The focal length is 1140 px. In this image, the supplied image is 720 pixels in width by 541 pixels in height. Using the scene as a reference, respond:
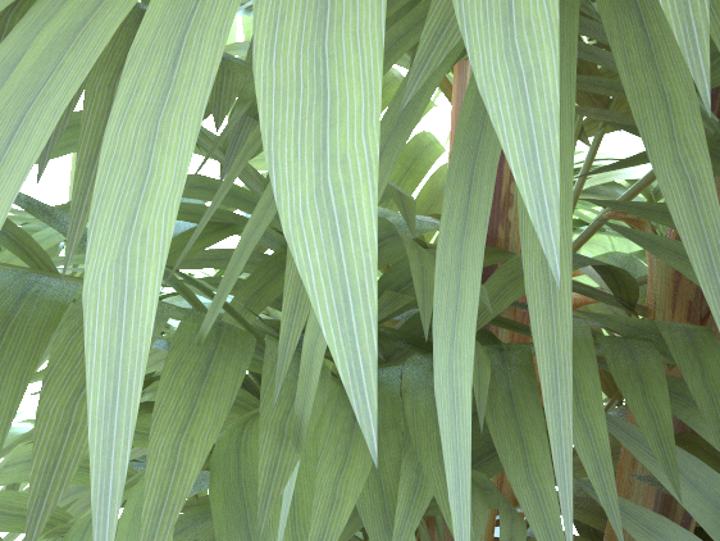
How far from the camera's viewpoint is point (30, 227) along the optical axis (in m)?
0.38

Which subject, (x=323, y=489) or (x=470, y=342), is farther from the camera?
(x=323, y=489)

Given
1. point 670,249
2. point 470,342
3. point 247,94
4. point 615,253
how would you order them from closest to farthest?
point 470,342 < point 247,94 < point 670,249 < point 615,253

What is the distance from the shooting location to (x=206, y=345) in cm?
24

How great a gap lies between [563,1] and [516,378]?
0.11 m

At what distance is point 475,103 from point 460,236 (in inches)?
1.0

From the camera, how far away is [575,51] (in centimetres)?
20

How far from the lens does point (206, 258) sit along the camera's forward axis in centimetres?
36

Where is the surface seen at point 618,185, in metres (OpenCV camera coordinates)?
(0.12, -0.04, 0.55)

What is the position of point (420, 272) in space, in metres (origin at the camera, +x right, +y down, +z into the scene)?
(0.01, 0.00, 0.26)

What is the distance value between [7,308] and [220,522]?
0.08m

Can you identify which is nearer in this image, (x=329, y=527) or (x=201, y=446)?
(x=201, y=446)

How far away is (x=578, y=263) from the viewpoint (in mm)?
351

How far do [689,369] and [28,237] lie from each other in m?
0.17

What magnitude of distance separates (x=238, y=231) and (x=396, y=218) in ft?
0.17

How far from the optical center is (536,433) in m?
0.28

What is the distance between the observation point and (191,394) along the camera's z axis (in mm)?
218

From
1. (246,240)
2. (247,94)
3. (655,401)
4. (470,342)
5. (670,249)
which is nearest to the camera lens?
(470,342)

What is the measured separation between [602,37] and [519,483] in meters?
0.15

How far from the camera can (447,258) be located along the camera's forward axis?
204mm

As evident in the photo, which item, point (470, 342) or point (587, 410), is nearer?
point (470, 342)

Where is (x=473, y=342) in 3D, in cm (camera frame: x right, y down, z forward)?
(2, 1, 20)

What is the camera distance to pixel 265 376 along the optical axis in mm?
234
